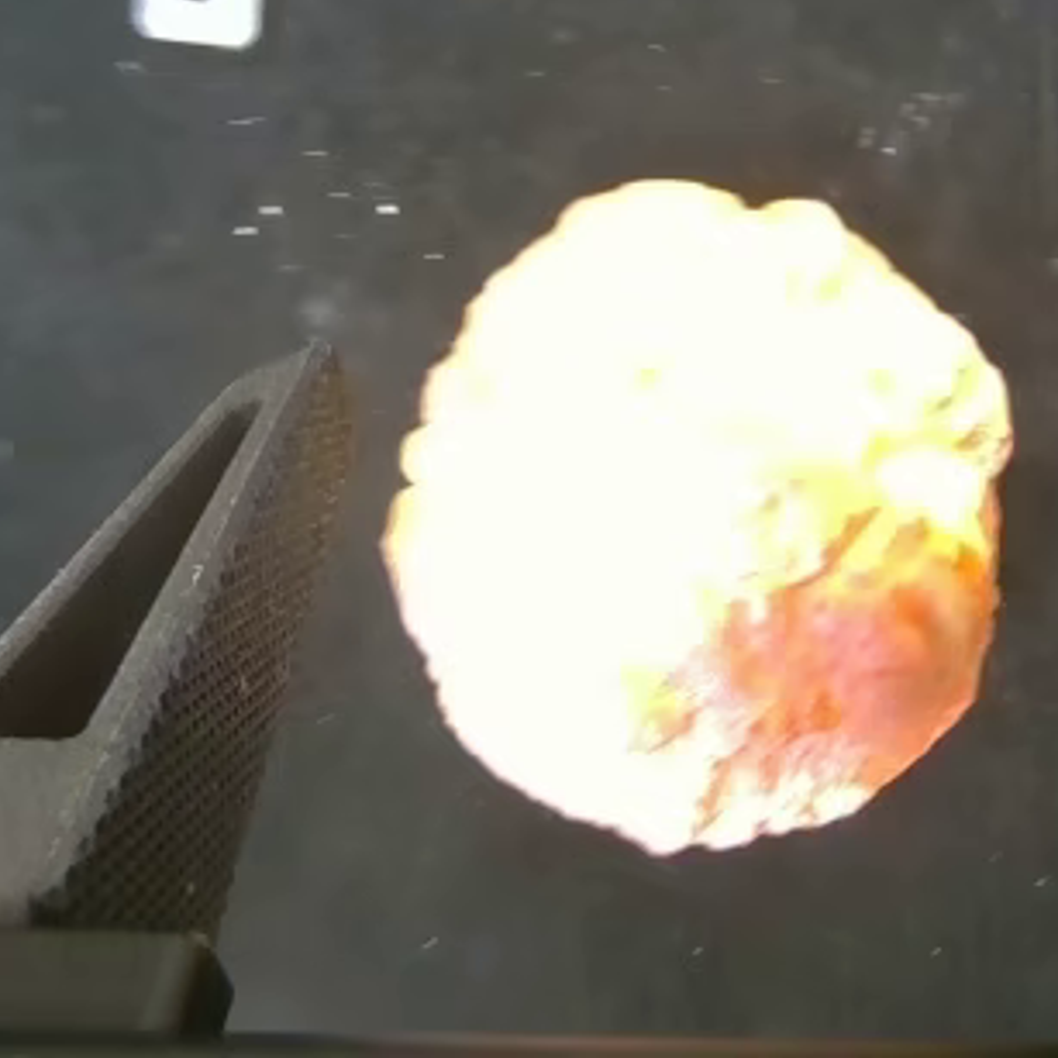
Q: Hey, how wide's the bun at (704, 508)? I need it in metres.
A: ~0.068 metres
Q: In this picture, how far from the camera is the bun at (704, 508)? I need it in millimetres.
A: ~111 millimetres
